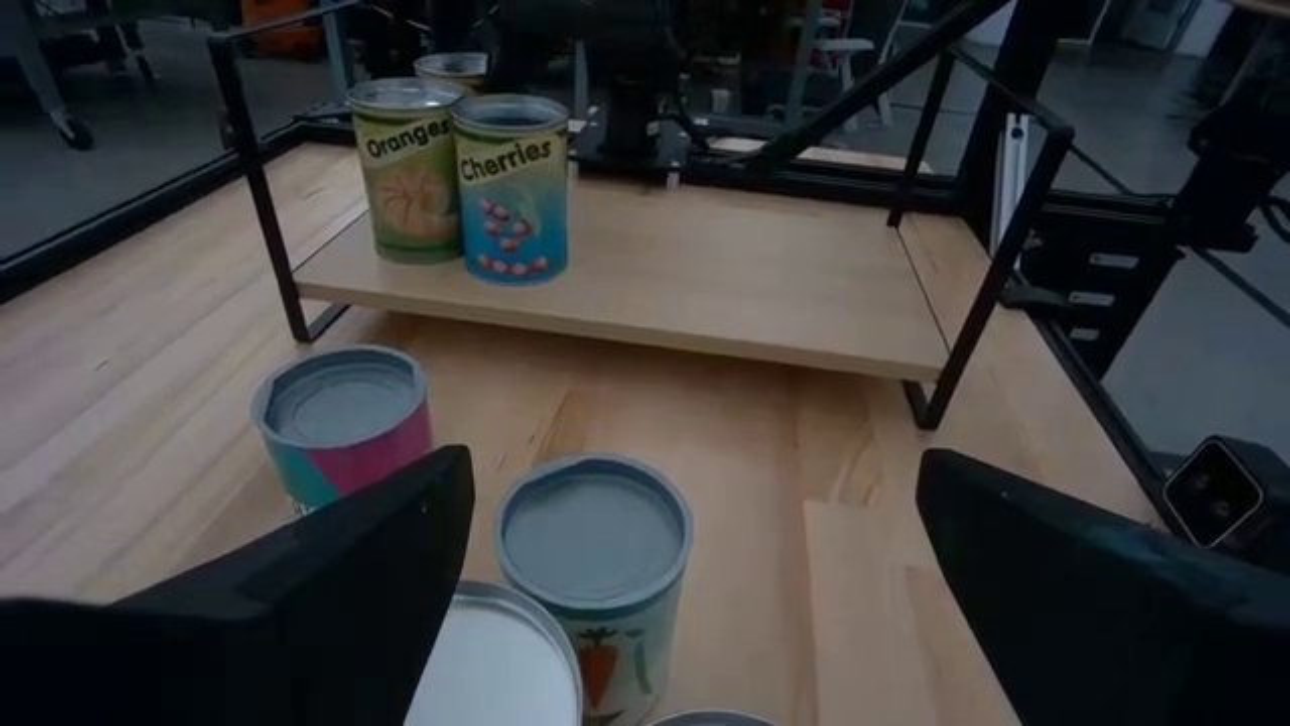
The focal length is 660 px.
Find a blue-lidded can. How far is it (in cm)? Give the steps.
Location: (512, 128)
Opposite edges: (509, 95), (509, 283)
Size in the image = 283 − 95 = 188 px
Real size ≈ 11.1 cm
Depth = focal length × real size ÷ size in the image = 660 × 11.1 ÷ 188 = 39.0 cm
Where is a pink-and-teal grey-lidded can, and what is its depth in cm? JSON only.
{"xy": [337, 406], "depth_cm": 26.1}
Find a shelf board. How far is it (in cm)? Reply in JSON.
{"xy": [714, 271], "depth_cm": 44.2}
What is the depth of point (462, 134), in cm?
36.3
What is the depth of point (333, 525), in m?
0.073
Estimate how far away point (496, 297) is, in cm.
39.5
